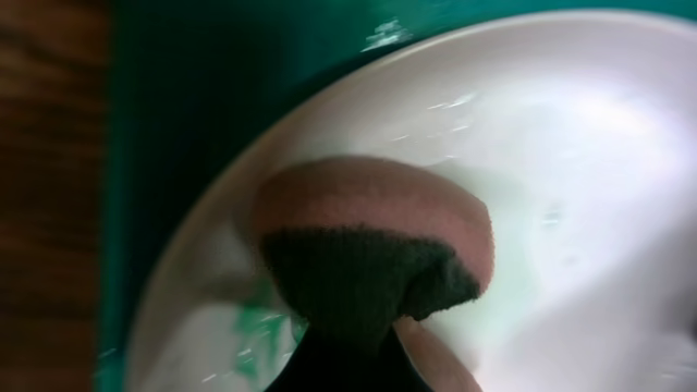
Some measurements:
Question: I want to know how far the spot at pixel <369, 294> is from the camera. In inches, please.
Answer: 2.9 inches.

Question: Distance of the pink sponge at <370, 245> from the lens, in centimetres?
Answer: 7.8 centimetres.

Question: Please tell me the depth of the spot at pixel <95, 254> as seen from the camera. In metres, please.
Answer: 0.086 metres.

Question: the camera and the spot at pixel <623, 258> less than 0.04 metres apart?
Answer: No.

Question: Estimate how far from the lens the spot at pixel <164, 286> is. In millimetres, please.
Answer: 88 millimetres.

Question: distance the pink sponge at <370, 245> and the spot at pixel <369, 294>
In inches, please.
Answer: 0.4 inches.

